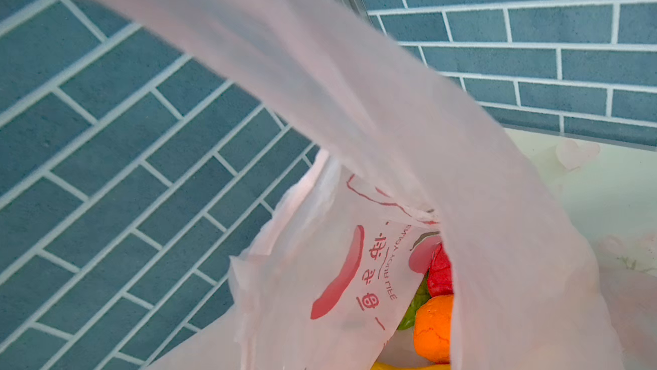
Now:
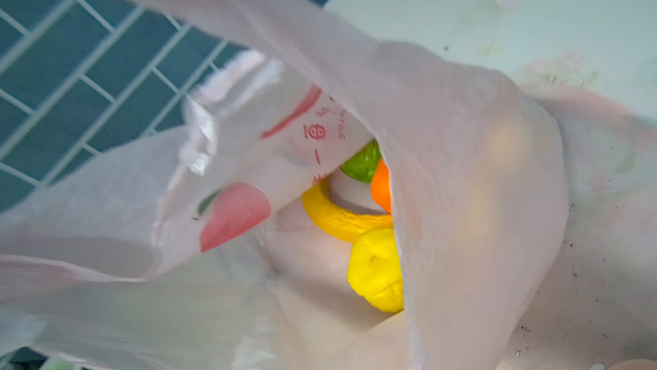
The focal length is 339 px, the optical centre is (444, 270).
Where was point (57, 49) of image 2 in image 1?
[124, 209]
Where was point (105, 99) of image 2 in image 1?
[160, 248]
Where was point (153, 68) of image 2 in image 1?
[211, 214]
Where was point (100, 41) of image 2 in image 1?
[165, 197]
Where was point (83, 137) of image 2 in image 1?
[133, 285]
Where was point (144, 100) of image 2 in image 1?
[197, 243]
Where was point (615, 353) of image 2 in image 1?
out of view
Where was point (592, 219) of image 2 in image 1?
out of view
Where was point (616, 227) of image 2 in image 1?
out of view
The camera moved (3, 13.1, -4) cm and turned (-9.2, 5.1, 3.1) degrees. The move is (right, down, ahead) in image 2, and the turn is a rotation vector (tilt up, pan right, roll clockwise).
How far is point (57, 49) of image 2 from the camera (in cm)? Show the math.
In image 1: (124, 209)
Lens distortion: small, but non-square pixels can throw off triangulation
Depth ≈ 38.7 cm
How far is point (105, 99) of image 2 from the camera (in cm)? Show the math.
In image 1: (160, 248)
Lens distortion: small, but non-square pixels can throw off triangulation
Depth ≈ 43.2 cm
